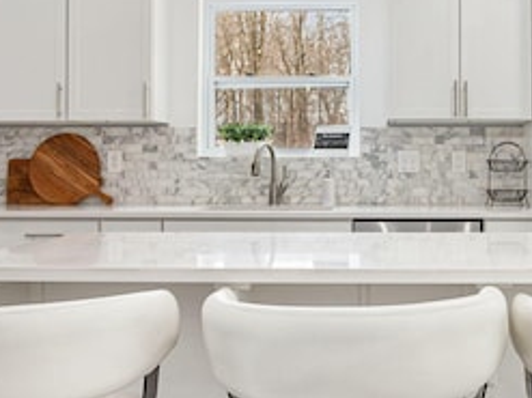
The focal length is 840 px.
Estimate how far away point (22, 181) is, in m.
4.590
